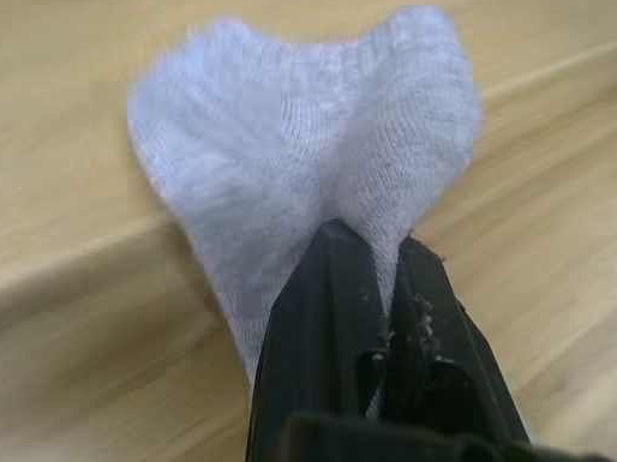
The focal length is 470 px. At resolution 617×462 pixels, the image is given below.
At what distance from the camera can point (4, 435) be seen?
0.323 feet

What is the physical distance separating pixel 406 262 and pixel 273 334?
2.3cm

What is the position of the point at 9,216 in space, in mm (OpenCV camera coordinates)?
(-68, -3, 109)

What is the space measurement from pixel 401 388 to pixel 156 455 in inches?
2.55

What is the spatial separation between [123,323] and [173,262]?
0.69 inches

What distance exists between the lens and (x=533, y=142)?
0.169m

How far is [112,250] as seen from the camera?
110 millimetres

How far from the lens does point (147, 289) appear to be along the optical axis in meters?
0.109

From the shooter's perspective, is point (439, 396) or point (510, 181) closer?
point (439, 396)

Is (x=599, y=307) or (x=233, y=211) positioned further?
(x=599, y=307)

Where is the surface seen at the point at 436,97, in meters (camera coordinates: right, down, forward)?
(0.025, -0.026, 0.092)

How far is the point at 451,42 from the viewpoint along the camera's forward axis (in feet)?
0.357

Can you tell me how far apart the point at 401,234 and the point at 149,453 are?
0.073 metres

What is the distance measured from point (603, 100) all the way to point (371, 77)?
5.12 inches

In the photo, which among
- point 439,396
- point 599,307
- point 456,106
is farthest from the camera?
point 599,307

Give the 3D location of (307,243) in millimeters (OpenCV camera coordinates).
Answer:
(0, 2, 97)

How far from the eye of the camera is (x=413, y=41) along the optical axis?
110 millimetres

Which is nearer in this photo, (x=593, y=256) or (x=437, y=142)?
(x=437, y=142)

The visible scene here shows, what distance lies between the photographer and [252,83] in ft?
0.383

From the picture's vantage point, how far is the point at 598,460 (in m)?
0.052

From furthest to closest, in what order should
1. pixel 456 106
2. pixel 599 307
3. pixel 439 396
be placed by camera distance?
pixel 599 307 → pixel 456 106 → pixel 439 396

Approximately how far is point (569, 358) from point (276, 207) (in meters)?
0.099

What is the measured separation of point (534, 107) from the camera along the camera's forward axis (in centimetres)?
17.6
